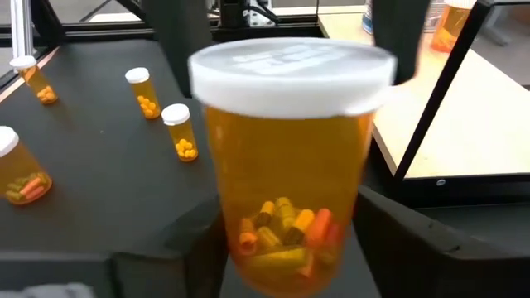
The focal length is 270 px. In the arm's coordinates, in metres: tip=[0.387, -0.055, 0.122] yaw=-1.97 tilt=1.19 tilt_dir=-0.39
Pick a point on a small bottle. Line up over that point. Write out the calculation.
Small bottle: pixel (22, 63)
Spot straight below the gripper: (291, 195)
Error right in the picture ≈ -0.334 m
Error up in the picture ≈ 0.270 m
Picture right, in the arm's axes = (cos(yaw), sin(yaw)) = (cos(-1.97), sin(-1.97)) = (-0.389, -0.921)
Picture up, in the arm's axes = (-sin(yaw), cos(yaw)) = (0.921, -0.389)
Move = error right × picture right + error up × picture up = -0.334 × (-0.389, -0.921) + 0.270 × (0.921, -0.389) = (0.379, 0.203) m
New position = tip + move = (0.387, -0.055) + (0.379, 0.203) = (0.766, 0.148) m
Length of the move = √(0.379² + 0.203²) = 0.430 m
Lined up before the move (within 0.02 m)? 0.430 ≥ 0.02, so no
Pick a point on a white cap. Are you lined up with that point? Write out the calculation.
White cap: pixel (175, 112)
Spot straight below the gripper: (291, 195)
Error right in the picture ≈ -0.102 m
Error up in the picture ≈ 0.154 m
Picture right, in the arm's axes = (cos(yaw), sin(yaw)) = (cos(-1.97), sin(-1.97)) = (-0.389, -0.921)
Picture up, in the arm's axes = (-sin(yaw), cos(yaw)) = (0.921, -0.389)
Move = error right × picture right + error up × picture up = -0.102 × (-0.389, -0.921) + 0.154 × (0.921, -0.389) = (0.182, 0.034) m
New position = tip + move = (0.387, -0.055) + (0.182, 0.034) = (0.569, -0.021) m
Length of the move = √(0.182² + 0.034²) = 0.185 m
Lined up (within 0.02 m)? 0.185 ≥ 0.02, so no
